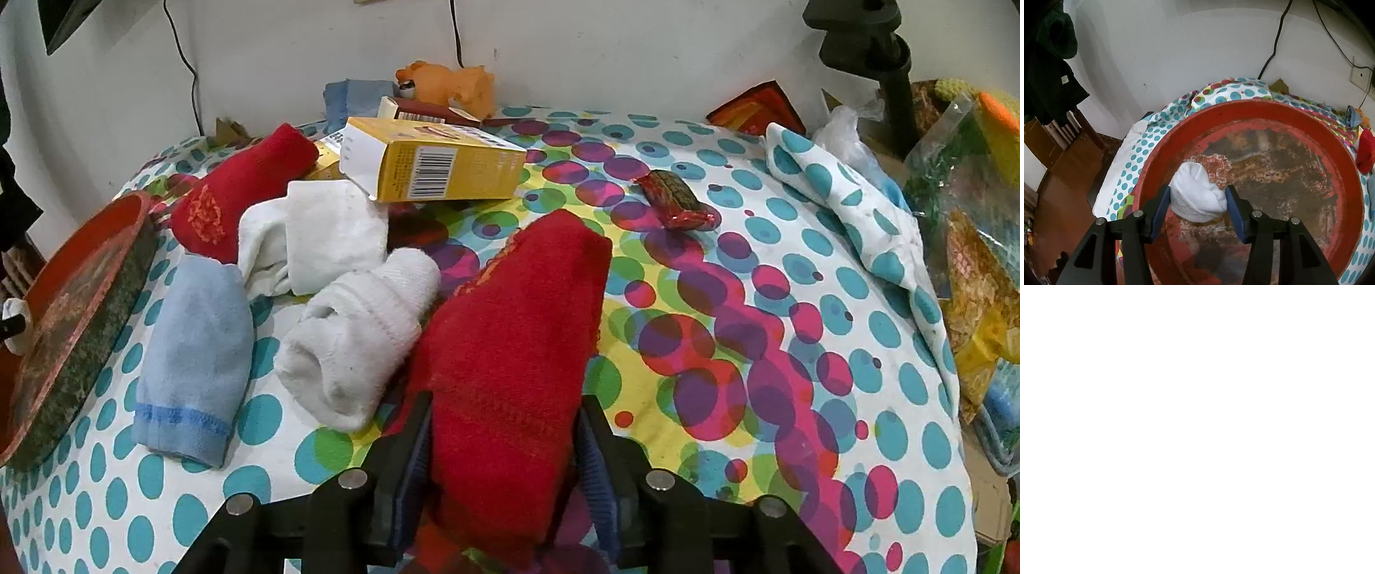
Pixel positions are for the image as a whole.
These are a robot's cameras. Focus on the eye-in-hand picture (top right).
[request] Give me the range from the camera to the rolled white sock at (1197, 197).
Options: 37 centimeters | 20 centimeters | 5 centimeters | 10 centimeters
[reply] 10 centimeters
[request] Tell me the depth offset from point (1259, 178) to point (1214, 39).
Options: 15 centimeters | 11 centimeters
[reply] 11 centimeters
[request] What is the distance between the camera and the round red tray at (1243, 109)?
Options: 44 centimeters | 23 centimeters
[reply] 23 centimeters
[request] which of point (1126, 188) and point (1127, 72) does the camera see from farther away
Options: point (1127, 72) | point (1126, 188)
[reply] point (1127, 72)
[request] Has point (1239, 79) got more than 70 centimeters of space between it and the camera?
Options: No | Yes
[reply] No
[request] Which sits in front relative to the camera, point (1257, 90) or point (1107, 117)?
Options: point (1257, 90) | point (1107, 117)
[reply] point (1257, 90)
